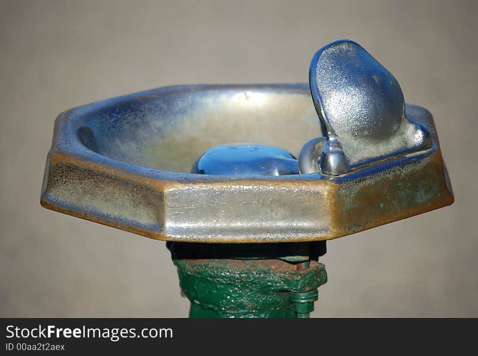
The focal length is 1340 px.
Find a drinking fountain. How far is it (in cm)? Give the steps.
Location: (252, 177)
Edge pixels: (44, 193), (441, 161)
Span in the image = √((441 − 44)² + (193 − 161)²) = 398 px
True span ≈ 28.2 cm
Distance = focal length × true span / span in the image = 1340 × 28.2 / 398 = 94.9 cm
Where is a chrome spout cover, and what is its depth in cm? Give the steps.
Location: (359, 111)
Edge pixels: (331, 43), (379, 161)
Span in the image = √((379 − 331)² + (161 − 43)²) = 127 px
True span ≈ 8.9 cm
Distance = focal length × true span / span in the image = 1340 × 8.9 / 127 = 93.9 cm
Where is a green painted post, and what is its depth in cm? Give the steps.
Location: (245, 283)
Edge pixels: (178, 274), (316, 293)
Span in the image = √((316 − 178)² + (293 − 274)²) = 139 px
True span ≈ 10.7 cm
Distance = focal length × true span / span in the image = 1340 × 10.7 / 139 = 103.2 cm
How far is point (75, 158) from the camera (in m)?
0.933
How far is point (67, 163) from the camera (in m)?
0.935
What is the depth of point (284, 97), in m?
1.127
